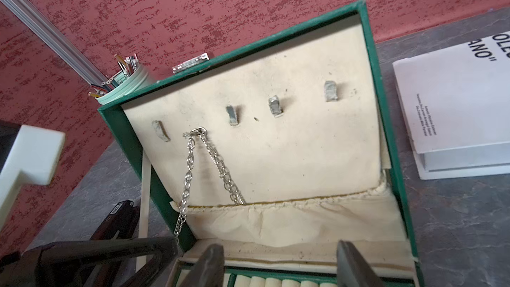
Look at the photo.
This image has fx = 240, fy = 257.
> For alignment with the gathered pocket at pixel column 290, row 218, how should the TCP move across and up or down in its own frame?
Move 1.1 centimeters to the right and 7.3 centimeters down.
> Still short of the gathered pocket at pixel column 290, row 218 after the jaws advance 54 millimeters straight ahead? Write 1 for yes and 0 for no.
1
